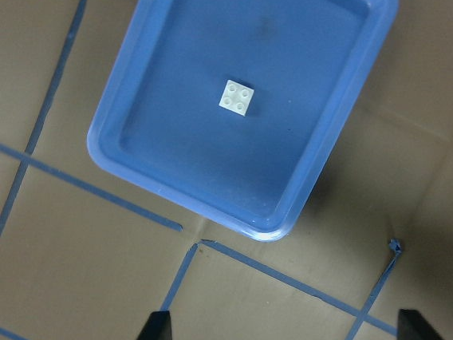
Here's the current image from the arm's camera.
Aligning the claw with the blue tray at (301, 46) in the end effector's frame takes 0.04 m right and 0.19 m up.
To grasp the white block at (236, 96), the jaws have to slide left.
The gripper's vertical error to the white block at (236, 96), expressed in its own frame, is 0.13 m up.
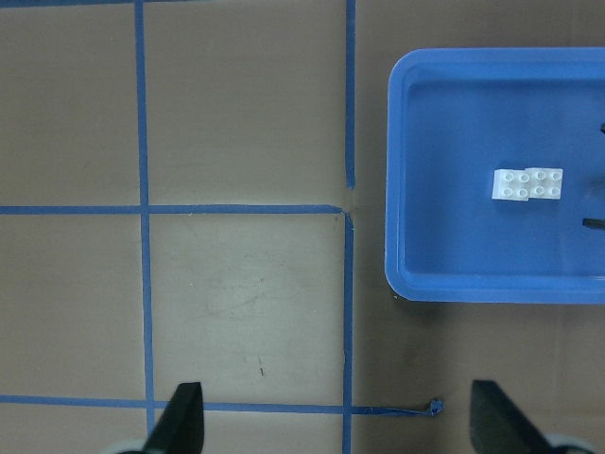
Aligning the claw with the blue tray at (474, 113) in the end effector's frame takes 0.17 m right and 0.15 m up.
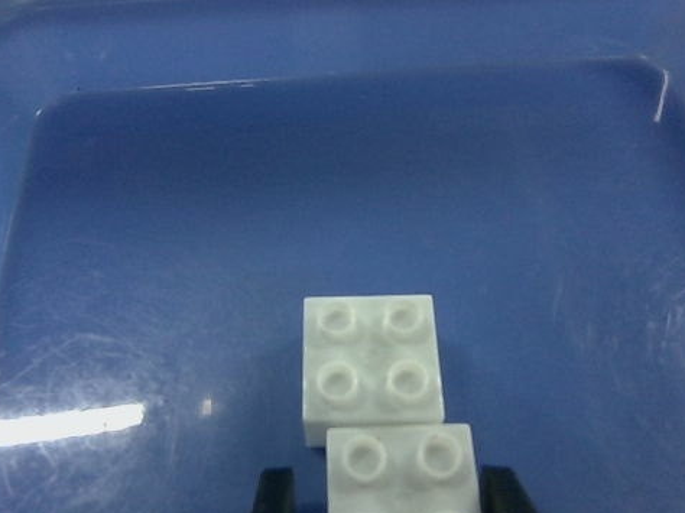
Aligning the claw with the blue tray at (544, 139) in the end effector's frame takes 0.06 m right and 0.09 m up.
